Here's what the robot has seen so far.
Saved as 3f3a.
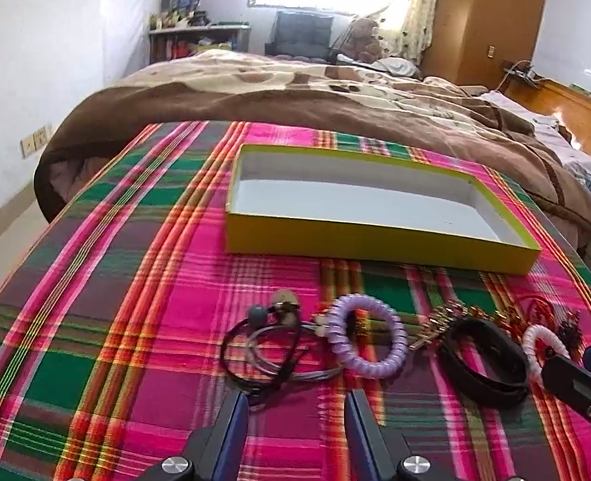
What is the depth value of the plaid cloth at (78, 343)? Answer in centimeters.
16.7
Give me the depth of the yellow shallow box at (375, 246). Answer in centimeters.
25.1
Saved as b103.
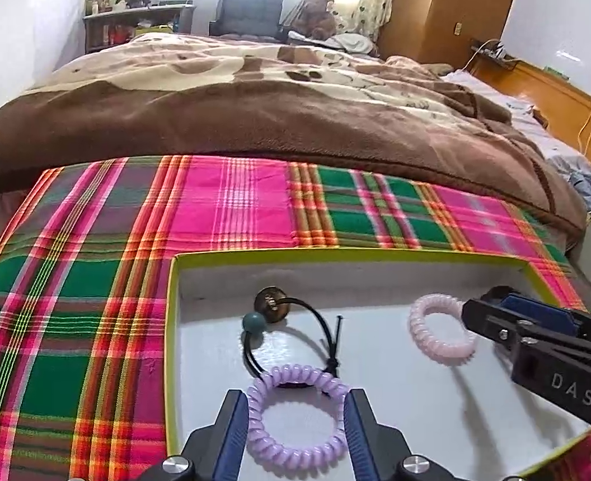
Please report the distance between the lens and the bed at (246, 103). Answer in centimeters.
67.2
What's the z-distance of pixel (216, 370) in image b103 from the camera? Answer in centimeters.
16.3
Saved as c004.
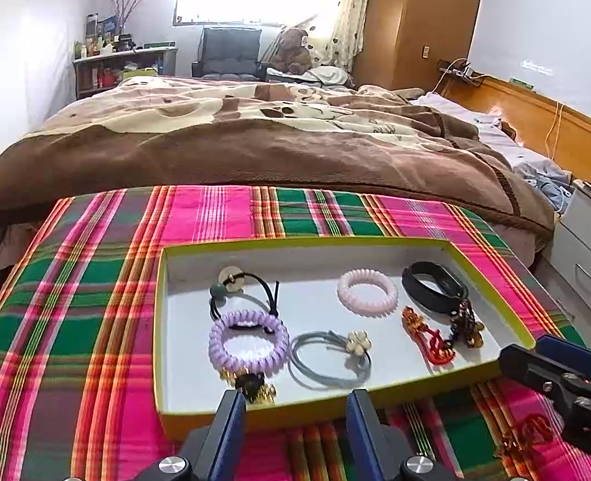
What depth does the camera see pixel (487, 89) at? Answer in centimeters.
173.5
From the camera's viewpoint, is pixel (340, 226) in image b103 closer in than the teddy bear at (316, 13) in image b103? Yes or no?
yes
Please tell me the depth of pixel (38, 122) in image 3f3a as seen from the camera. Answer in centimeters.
126.7
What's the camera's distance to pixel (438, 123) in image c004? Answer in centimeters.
133.1
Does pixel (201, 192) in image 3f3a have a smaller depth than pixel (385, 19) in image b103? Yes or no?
yes
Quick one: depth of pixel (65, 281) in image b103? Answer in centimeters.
19.0
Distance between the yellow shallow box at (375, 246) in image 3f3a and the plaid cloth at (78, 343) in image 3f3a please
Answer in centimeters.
21.2
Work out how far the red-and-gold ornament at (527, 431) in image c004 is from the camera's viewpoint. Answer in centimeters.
17.8
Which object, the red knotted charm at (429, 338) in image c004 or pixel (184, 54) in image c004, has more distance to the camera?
pixel (184, 54) in image c004
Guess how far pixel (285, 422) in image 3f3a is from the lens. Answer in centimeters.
14.8
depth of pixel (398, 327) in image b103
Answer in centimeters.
20.6
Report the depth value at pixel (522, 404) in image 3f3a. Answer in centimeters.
16.4
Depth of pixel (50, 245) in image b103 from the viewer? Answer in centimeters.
21.0
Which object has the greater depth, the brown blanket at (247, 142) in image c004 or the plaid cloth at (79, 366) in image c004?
brown blanket
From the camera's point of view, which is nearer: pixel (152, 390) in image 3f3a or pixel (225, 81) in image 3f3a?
pixel (152, 390) in image 3f3a
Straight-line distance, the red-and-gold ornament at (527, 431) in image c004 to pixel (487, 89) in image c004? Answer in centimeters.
214.5
